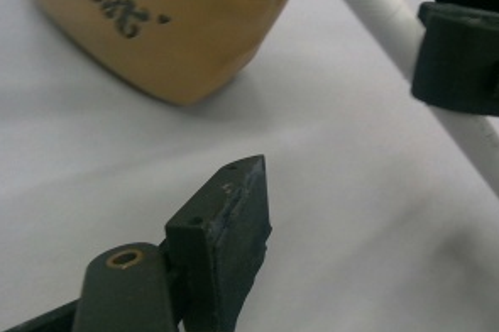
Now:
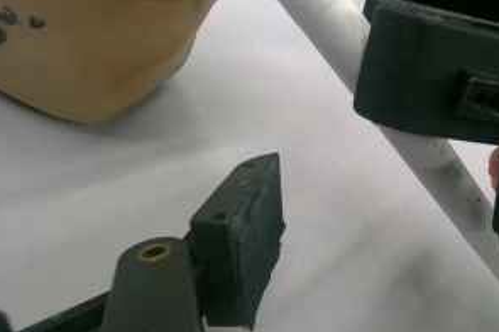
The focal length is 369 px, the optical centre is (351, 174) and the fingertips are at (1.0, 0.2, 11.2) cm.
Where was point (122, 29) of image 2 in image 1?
[224, 23]
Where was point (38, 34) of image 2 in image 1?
[162, 28]
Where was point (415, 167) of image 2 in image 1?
[459, 141]
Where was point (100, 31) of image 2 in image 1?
[208, 24]
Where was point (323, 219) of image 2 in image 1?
[370, 195]
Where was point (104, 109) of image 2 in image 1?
[198, 92]
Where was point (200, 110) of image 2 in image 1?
[267, 97]
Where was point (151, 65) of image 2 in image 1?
[238, 54]
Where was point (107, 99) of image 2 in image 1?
[202, 82]
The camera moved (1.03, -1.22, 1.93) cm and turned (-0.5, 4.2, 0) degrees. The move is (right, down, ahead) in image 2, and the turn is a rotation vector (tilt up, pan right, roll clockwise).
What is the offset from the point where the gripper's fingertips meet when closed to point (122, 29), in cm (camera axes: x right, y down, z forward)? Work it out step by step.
Same point in image 1: (224, 23)
Lens distortion: small
With the camera's turn undone = (224, 23) rotated by (0.5, -4.2, 0) degrees = (192, 15)
Disparity in x = 192 - 122 = 70 px
Pixels from centre = 192 - 351 = -159 px
Depth = (focal length · move right - pixels from centre · move ahead) / disparity = (369 · 1.03 - (-159) · 1.93) / 70 = (380.07 - (-306.87)) / 70 = 686.94 / 70 = 9.8 cm
Right of the camera = (x - centre x) · depth / focal length = (122 - 351) · 9.8 / 369 = -6.1 cm
Down from the camera = (y - centre y) · depth / focal length = (29 - 174) · 9.8 / 369 = -3.9 cm
Offset = (right, down, depth) - fingertips = (-6.1, -3.9, 9.8) - (1.0, 0.2, 11.2) = (-7.1, -4.1, -1.4) cm
Would closing now pinch that exact spot? no
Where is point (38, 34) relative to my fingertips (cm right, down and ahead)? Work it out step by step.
Same point in image 1: (162, 28)
Lens distortion: small
With the camera's turn undone = (162, 28) rotated by (0.5, -4.2, 0) degrees = (126, 18)
Disparity in x = 126 - 38 = 88 px
Pixels from centre = 126 - 351 = -225 px
Depth = (focal length · move right - pixels from centre · move ahead) / disparity = (369 · 1.03 - (-225) · 1.93) / 88 = (380.07 - (-434.25)) / 88 = 814.32 / 88 = 9.3 cm
Right of the camera ≈ -8.0 cm
Down from the camera ≈ -3.5 cm
Offset = (right, down, depth) - fingertips = (-8.0, -3.5, 9.3) - (1.0, 0.2, 11.2) = (-9.0, -3.7, -1.9) cm
Would closing now pinch that exact spot? no
